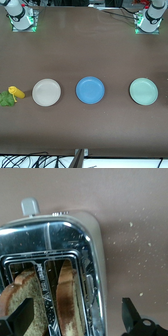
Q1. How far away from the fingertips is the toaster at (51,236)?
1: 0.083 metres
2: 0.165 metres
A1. 1

